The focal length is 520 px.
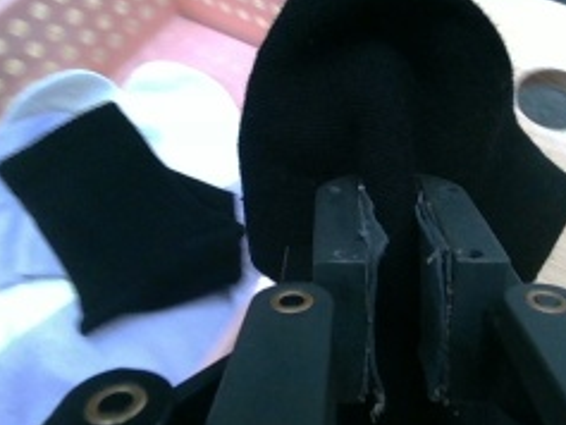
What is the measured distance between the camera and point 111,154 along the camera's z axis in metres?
0.292

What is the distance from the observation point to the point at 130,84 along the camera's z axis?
33.1 cm

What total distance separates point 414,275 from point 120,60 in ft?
1.020

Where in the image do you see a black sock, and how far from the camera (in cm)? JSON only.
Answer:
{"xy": [373, 82], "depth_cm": 10.7}

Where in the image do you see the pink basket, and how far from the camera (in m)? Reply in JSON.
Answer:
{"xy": [75, 3], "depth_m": 0.307}

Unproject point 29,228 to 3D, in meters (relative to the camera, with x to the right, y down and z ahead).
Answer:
(-0.131, 0.008, 0.287)

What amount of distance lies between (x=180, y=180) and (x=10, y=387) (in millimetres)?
122

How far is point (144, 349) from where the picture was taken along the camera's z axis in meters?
0.258

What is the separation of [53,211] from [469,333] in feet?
0.836

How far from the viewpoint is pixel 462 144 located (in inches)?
4.74

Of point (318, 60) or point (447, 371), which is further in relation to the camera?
point (318, 60)

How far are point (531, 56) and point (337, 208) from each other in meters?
0.291

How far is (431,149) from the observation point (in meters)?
0.122

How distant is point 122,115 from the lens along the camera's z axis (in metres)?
0.303

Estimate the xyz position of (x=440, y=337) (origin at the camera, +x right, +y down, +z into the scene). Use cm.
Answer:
(2.5, 1.9, 7.9)

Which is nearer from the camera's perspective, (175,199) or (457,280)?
(457,280)

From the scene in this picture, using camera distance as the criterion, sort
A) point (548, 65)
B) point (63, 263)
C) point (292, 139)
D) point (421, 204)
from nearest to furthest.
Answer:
point (421, 204), point (292, 139), point (63, 263), point (548, 65)

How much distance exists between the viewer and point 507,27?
1.094ft

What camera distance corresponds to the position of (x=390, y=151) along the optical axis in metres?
0.102
